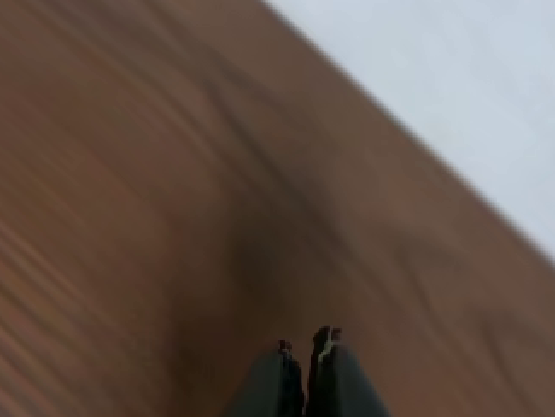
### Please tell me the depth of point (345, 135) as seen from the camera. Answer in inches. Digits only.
17.3

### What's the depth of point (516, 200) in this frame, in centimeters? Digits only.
44.5

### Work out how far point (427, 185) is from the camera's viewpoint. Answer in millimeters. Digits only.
451

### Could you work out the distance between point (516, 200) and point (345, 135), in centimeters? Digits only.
15.1

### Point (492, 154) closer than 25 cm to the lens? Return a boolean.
False

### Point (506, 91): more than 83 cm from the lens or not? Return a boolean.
False

